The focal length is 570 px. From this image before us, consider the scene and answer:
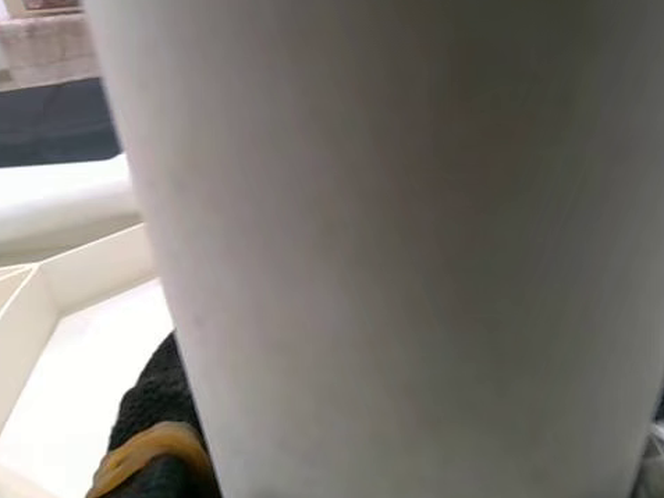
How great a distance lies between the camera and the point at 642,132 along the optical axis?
4.2cm

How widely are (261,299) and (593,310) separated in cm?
2.9

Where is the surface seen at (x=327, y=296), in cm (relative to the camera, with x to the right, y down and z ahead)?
(0.0, 0.4, 4.8)

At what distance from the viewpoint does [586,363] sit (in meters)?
0.052

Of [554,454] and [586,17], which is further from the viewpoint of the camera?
[554,454]

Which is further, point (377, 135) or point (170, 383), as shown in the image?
point (170, 383)

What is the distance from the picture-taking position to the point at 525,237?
0.044m

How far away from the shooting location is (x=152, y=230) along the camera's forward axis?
0.184 feet

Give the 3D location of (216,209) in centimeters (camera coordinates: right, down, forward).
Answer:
(-1.0, -0.3, 4.8)

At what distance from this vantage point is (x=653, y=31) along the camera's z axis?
0.125 feet

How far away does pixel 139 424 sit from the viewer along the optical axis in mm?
67

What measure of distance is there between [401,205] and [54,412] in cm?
23.9

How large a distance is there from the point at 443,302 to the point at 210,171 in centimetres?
2.2

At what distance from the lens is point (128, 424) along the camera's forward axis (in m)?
0.067

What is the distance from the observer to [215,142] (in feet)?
0.146

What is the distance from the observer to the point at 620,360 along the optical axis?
5.4 cm

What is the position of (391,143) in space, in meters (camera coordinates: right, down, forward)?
(0.004, -0.008, 0.041)

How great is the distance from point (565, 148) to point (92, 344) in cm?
27.3
